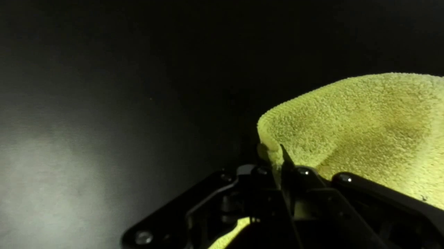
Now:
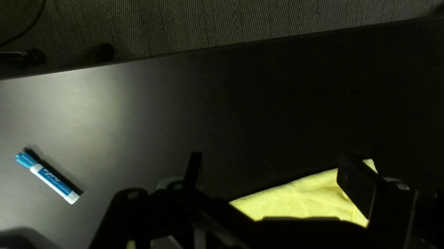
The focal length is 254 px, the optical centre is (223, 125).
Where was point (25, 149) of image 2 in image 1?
out of view
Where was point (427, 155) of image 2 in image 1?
out of view
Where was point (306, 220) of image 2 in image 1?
on the gripper
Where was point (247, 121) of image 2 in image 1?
[143, 89]
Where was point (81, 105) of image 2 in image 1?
out of view
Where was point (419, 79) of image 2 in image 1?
out of view
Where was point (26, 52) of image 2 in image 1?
out of view
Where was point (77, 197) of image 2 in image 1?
out of view
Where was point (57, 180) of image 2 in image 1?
out of view
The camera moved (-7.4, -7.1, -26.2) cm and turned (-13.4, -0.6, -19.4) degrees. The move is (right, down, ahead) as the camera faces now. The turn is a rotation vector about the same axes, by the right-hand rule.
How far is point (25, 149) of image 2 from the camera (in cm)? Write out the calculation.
In image 1: out of view, so can't triangulate
Depth ~ 42.1 cm
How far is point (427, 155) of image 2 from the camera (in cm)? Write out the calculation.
In image 1: out of view, so can't triangulate
Depth ~ 45.5 cm
